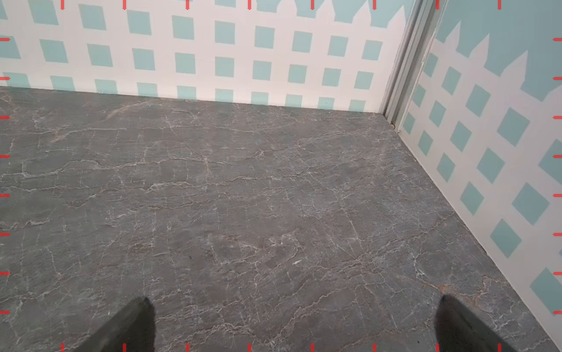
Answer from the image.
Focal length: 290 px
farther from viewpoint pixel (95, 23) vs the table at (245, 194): pixel (95, 23)
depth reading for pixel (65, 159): 31.7 cm
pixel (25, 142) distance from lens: 33.0 cm
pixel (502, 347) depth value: 7.1 cm
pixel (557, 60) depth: 25.8 cm
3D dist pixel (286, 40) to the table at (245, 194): 26.5 cm
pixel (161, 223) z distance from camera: 27.1 cm
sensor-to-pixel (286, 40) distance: 45.2 cm
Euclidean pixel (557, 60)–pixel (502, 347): 31.3 cm
